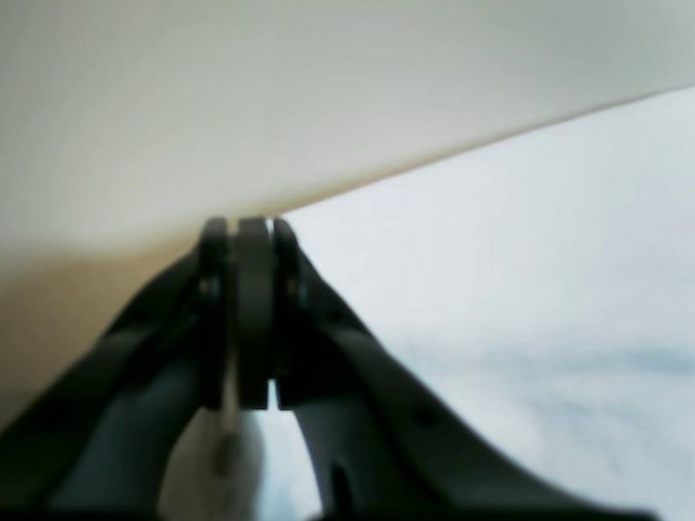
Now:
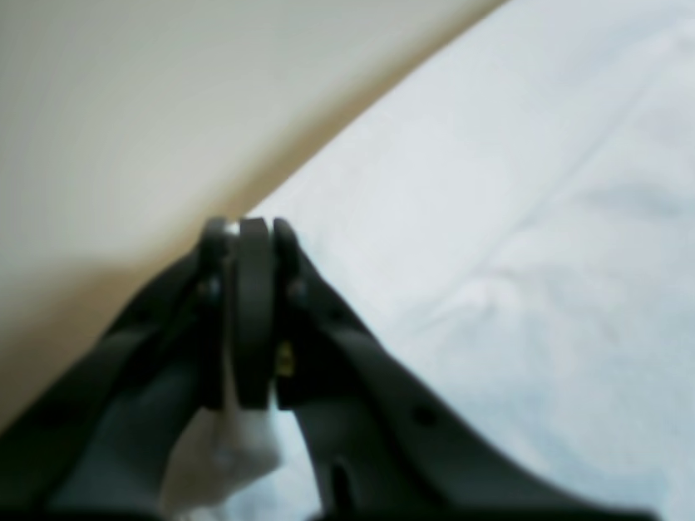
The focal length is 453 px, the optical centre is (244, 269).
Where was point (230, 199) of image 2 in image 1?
hidden
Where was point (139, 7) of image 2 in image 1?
[206, 94]
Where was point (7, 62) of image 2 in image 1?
[56, 122]
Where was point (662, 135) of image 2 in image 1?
[673, 292]
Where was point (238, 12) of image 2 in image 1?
[305, 118]
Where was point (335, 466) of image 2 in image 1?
on the gripper
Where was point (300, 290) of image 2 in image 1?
on the gripper
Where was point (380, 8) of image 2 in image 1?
[440, 139]
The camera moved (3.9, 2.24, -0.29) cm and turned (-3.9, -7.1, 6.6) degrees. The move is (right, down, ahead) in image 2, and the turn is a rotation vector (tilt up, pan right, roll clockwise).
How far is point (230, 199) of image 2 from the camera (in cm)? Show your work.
Match in image 1: hidden, so can't triangulate
Depth by eye ≈ 16.8 cm
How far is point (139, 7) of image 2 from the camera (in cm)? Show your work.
Match in image 1: (206, 94)
Lens distortion: small
Without the rotation = (206, 94) rotated by (3.9, 7.1, -6.6) degrees = (240, 61)
Shift in x = 240 − 139 = 101 px
Pixels from centre = 240 − 244 = -4 px
Depth = (focal length × move right − pixels from centre × move ahead) / shift = (453 × 3.9 − (-4) × (-0.29)) / 101 = (1766.7 − 1.16) / 101 = 1765.54 / 101 = 17.5 cm
